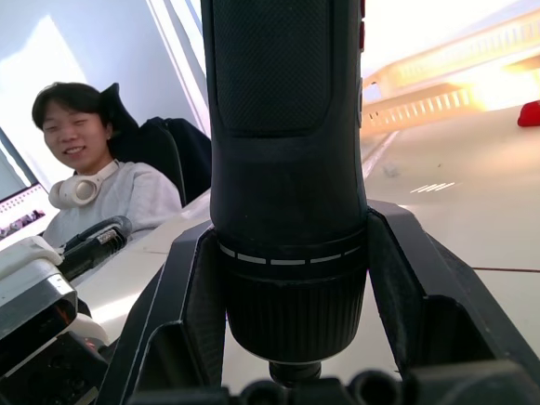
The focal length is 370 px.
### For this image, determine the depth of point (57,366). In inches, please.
Around 5.7 inches.

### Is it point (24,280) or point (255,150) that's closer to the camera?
Point (255,150).

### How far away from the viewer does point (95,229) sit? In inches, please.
Around 6.3 inches.

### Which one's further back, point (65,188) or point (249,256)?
Point (65,188).

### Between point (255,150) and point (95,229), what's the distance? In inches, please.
Around 4.6 inches.

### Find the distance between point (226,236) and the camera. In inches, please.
Around 3.3 inches.

